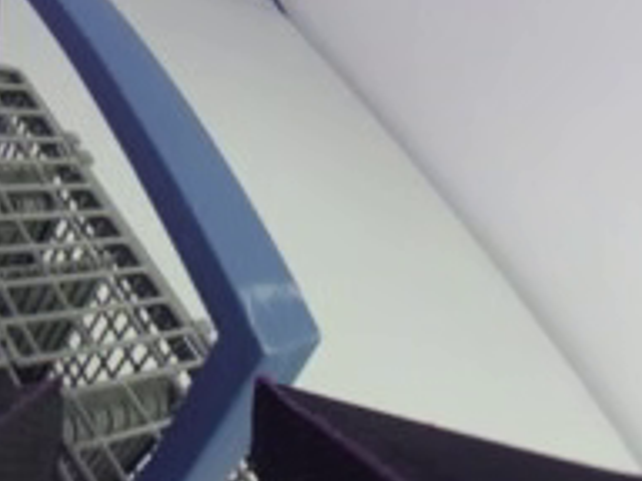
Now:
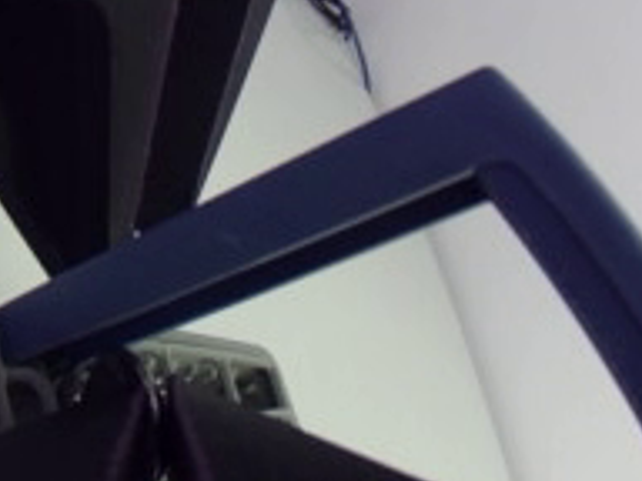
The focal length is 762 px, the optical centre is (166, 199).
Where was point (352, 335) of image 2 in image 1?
[271, 169]
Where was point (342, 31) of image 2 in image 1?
out of view
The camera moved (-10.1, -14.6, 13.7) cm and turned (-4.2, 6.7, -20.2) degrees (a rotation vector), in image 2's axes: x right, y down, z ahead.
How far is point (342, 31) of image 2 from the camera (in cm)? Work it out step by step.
Match in image 1: out of view, so can't triangulate
Depth by eye ≈ 89.4 cm
